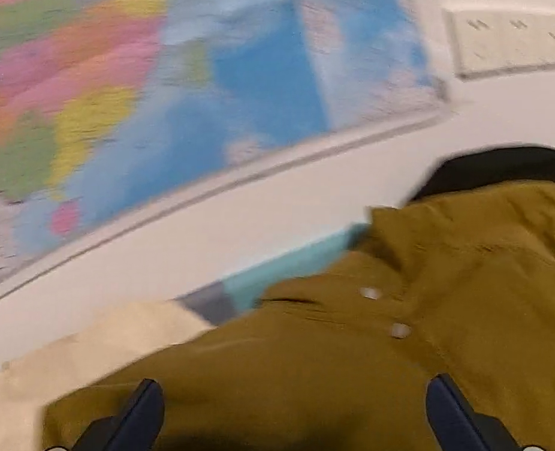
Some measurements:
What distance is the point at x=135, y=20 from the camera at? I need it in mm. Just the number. 279
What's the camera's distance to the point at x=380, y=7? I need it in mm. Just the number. 336
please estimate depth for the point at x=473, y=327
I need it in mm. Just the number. 242
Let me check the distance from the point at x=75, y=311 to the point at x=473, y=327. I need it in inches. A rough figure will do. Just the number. 16
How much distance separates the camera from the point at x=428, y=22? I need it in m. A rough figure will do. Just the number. 0.36
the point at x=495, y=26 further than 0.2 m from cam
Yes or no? Yes.
